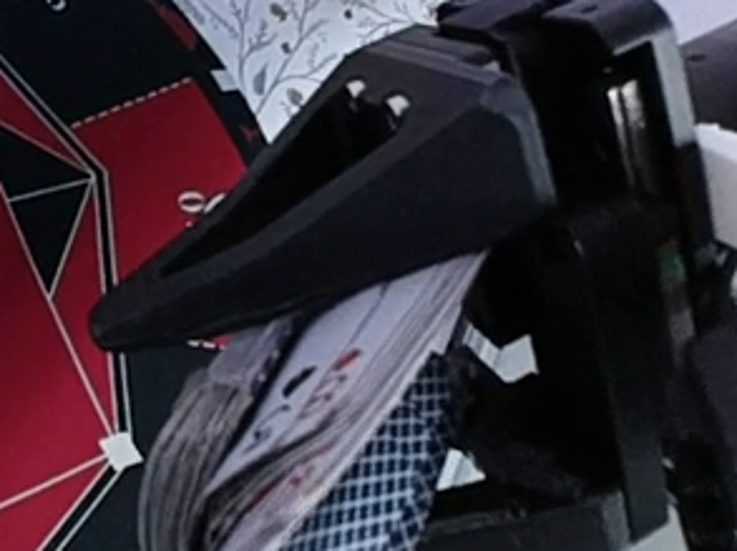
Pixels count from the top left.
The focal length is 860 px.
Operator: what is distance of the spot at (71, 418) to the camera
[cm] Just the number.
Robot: 28.2
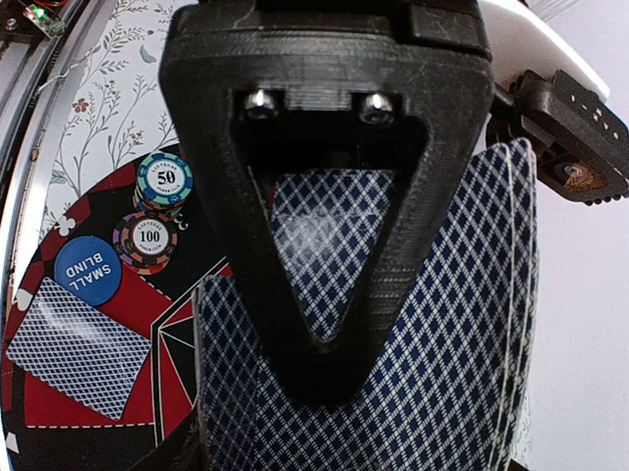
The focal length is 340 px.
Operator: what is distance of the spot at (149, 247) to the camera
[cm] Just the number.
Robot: 21.2
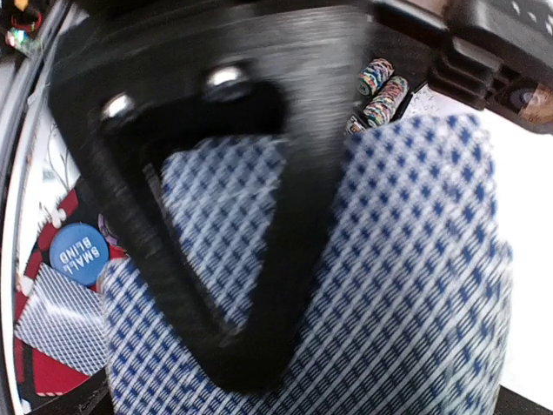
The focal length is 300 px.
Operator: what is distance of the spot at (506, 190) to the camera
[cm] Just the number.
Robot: 46.7
